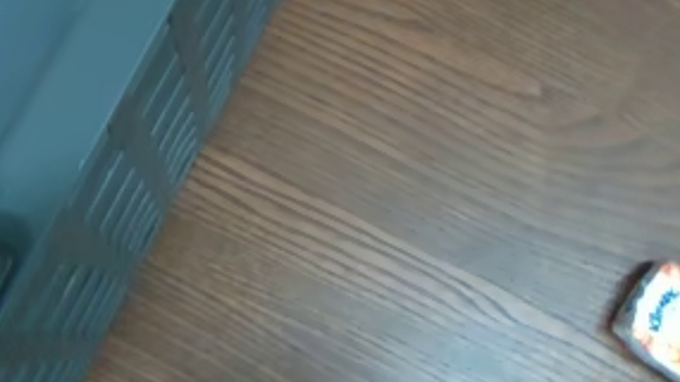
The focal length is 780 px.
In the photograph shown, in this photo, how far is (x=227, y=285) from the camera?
42.4 centimetres

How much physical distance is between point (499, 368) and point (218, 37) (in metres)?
0.23

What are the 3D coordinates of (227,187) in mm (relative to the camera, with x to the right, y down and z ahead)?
(-59, -1, 435)

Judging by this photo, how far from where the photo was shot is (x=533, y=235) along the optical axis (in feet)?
1.43

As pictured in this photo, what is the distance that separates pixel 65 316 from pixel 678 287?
304 millimetres

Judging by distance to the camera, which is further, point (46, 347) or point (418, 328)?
point (418, 328)

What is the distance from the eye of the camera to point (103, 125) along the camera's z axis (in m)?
0.22

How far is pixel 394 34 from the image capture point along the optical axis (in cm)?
45.8

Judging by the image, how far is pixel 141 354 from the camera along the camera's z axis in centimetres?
41.5

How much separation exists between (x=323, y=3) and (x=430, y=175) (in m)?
0.12

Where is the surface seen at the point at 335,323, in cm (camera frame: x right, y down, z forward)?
(-0.2, 7.2, 42.1)

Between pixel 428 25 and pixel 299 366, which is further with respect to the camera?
pixel 428 25

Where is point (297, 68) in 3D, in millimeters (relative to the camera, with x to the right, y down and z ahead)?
(-23, -69, 451)

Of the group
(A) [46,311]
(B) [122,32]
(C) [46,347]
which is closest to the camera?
(B) [122,32]

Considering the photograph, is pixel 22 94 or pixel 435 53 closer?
pixel 22 94

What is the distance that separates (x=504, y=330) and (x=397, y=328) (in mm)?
60

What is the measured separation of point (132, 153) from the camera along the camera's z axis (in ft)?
0.91

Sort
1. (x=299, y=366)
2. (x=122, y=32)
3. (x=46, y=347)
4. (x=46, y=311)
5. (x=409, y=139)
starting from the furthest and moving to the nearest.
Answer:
(x=409, y=139) > (x=299, y=366) > (x=46, y=347) > (x=46, y=311) > (x=122, y=32)

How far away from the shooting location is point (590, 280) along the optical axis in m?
0.43

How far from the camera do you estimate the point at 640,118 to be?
45.2 centimetres

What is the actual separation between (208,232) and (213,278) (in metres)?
0.03

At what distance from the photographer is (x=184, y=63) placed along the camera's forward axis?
287mm
